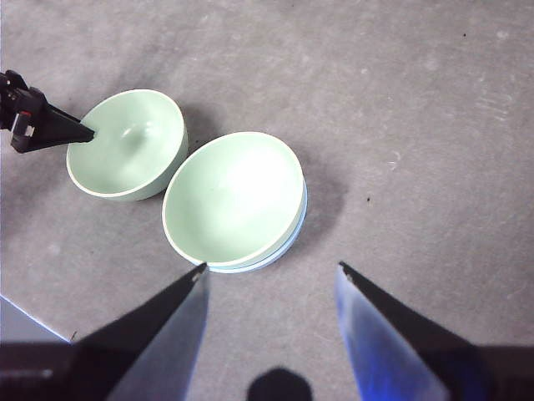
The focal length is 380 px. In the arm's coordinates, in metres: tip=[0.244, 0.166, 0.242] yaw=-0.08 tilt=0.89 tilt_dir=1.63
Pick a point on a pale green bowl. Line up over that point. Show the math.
Pale green bowl: pixel (134, 154)
Where the gripper would land: (314, 353)
Offset right in the picture ≈ -0.211 m
Offset up in the picture ≈ 0.229 m
Picture right, in the arm's axes = (cos(yaw), sin(yaw)) = (cos(-0.08), sin(-0.08)) = (0.997, -0.080)
Picture up, in the arm's axes = (-sin(yaw), cos(yaw)) = (0.080, 0.997)
Move = offset right × picture right + offset up × picture up = -0.211 × (0.997, -0.080) + 0.229 × (0.080, 0.997) = (-0.192, 0.245) m
Target = tip + move = (0.244, 0.166) + (-0.192, 0.245) = (0.052, 0.411) m
Distance to move = √((-0.192)² + 0.245²) = 0.311 m
Lined up before the move (within 0.02 m)? 0.311 ≥ 0.02, so no
